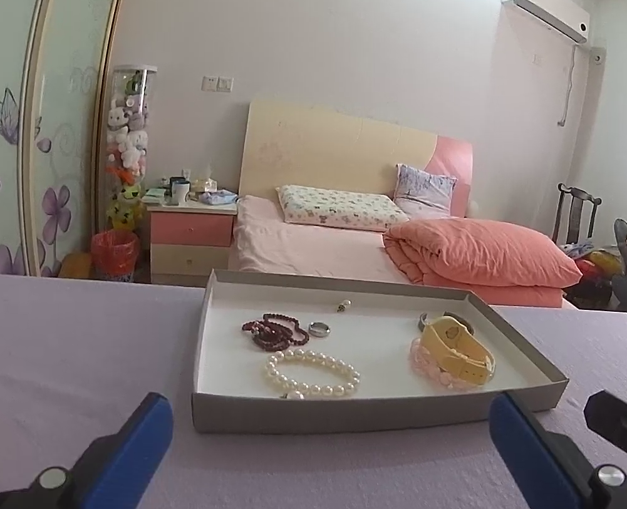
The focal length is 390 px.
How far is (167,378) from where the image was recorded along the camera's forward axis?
27.8 cm

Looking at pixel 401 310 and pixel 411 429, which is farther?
pixel 401 310

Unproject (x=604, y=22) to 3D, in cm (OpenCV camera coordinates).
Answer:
(242.4, -209.5, 212.2)

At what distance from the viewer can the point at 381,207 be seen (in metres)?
2.046

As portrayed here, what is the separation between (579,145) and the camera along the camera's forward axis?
2.597 meters

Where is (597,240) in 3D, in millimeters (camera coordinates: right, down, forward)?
(2167, -160, 2374)

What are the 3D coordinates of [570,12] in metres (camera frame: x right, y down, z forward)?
(1.946, -1.976, 2.058)

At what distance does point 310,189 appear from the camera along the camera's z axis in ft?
7.029

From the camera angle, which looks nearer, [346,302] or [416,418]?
[416,418]

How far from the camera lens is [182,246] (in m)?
1.922

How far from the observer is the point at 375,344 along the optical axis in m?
0.373

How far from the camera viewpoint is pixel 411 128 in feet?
7.466

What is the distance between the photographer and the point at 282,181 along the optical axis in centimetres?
219.1

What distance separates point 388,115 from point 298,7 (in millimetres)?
878

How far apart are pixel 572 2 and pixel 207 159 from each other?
9.928 feet

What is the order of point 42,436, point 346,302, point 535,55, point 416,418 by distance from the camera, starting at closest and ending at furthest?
point 42,436
point 416,418
point 346,302
point 535,55

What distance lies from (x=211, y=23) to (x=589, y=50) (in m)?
3.012

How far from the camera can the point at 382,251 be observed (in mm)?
1664

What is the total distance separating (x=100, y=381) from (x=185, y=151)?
2039 mm

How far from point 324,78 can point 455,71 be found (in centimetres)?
90.0

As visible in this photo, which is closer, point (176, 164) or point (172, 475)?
point (172, 475)

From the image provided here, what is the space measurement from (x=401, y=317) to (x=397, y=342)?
0.057 meters

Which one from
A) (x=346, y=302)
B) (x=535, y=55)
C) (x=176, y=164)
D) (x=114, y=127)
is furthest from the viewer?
(x=535, y=55)
